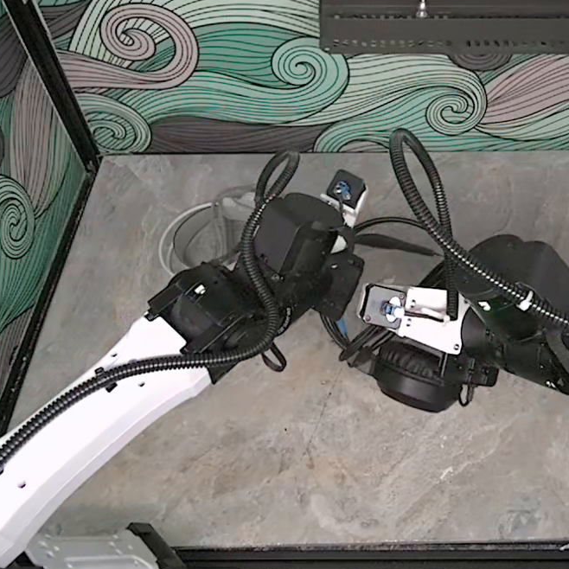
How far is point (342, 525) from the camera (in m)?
0.811
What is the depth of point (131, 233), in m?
1.126
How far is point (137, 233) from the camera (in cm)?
112.5
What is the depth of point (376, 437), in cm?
88.7
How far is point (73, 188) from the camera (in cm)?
123.5
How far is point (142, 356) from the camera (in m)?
0.463
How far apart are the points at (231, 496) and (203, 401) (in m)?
0.143
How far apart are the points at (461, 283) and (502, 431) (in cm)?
53.8
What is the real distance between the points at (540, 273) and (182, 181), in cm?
93.6
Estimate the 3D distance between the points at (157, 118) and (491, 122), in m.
0.651
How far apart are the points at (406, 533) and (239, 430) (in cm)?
26.7
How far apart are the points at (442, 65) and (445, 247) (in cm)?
81.1
